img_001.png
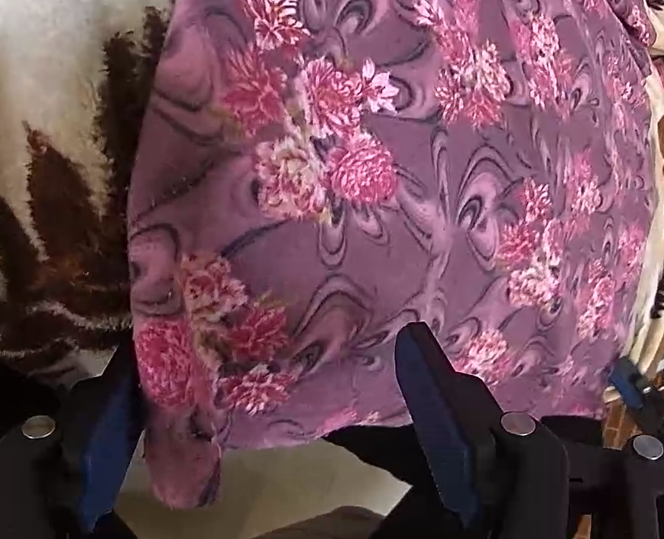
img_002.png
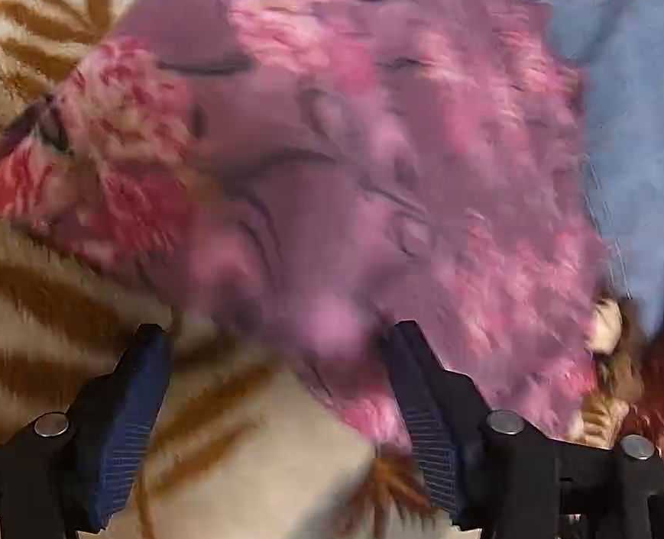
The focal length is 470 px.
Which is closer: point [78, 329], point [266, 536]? Point [78, 329]
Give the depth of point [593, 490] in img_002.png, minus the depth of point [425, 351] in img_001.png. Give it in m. -0.050 meters
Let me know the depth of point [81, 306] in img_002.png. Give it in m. 0.103 meters
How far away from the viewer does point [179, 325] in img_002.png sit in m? 0.126 meters
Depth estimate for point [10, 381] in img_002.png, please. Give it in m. 0.088 meters
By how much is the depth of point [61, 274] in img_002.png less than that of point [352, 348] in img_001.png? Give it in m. 0.067 meters
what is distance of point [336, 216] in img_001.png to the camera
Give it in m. 0.150 meters
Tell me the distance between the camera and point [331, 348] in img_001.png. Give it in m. 0.159 meters
